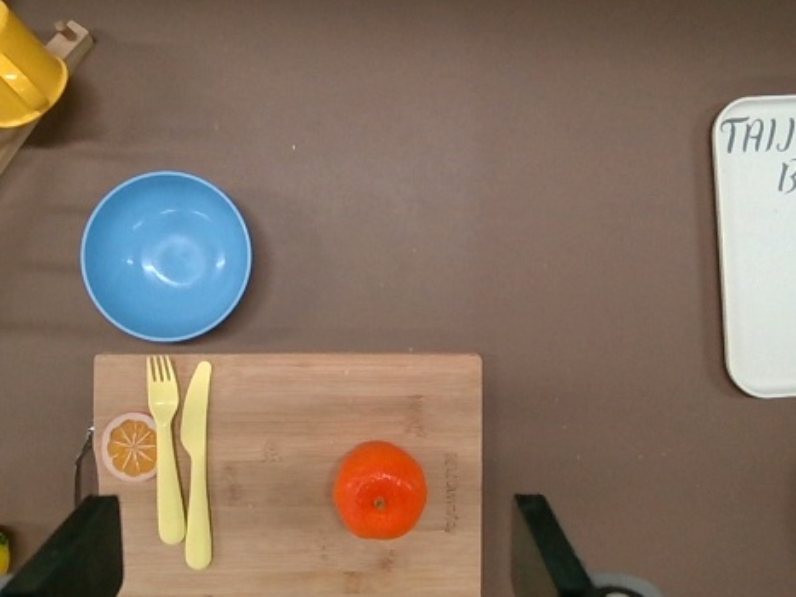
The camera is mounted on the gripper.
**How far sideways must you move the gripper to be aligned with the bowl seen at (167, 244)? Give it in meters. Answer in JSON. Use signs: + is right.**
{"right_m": -0.151}

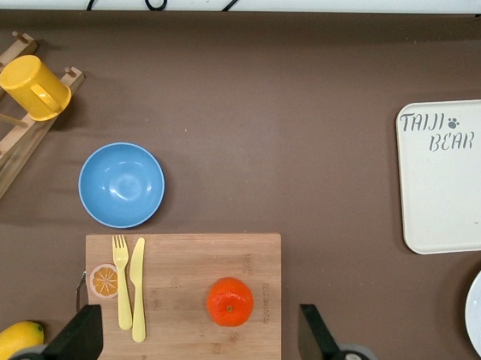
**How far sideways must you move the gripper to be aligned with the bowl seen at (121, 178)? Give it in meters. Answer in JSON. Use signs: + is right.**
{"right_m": -0.158}

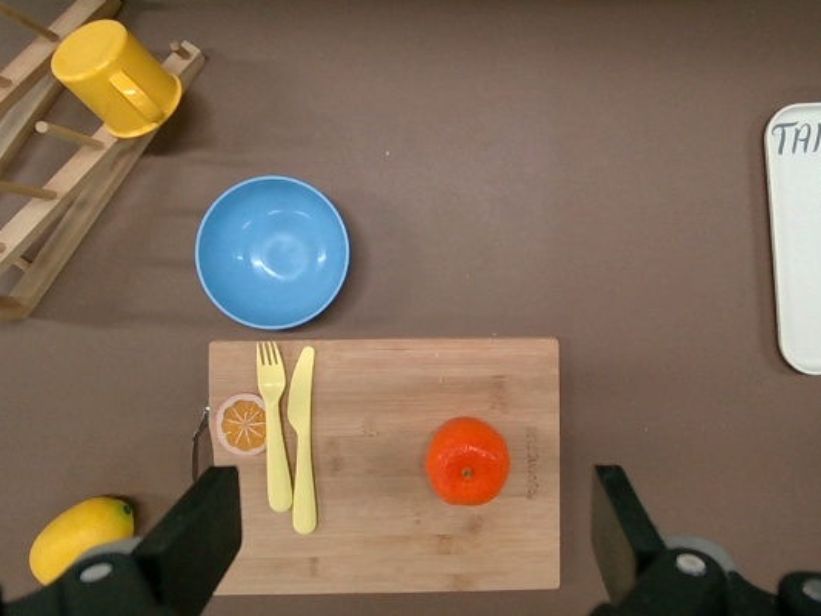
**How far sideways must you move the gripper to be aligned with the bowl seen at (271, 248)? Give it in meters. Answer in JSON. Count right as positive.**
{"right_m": -0.161}

